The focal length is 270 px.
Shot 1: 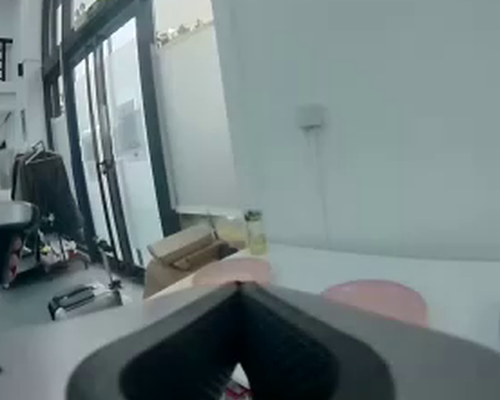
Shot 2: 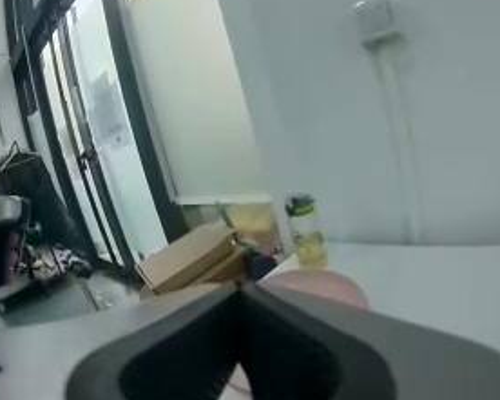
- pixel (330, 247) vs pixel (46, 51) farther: pixel (46, 51)
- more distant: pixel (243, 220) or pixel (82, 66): pixel (82, 66)
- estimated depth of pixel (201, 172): 1407 millimeters
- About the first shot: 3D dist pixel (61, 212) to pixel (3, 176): 2173 millimeters
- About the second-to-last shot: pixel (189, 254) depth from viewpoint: 1173 millimeters
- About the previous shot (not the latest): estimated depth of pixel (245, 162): 1136 millimeters
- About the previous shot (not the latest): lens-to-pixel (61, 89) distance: 3005 millimeters
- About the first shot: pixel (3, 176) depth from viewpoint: 3648 millimeters
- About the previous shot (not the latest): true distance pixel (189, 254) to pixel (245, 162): 465 millimeters
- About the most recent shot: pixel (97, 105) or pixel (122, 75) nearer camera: pixel (122, 75)
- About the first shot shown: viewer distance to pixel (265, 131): 1067 millimeters
